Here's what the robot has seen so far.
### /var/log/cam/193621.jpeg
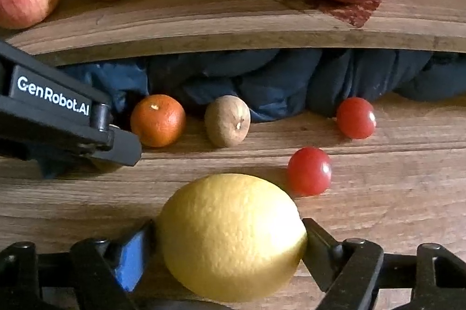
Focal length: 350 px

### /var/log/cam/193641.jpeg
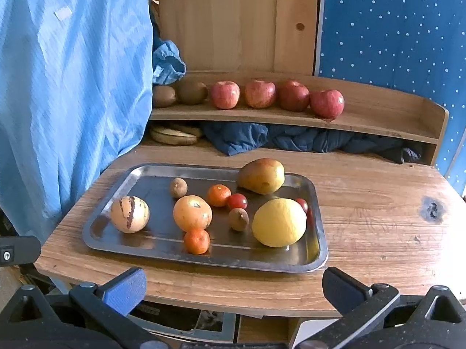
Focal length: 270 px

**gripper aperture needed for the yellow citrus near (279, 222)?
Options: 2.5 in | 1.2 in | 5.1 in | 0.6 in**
2.5 in

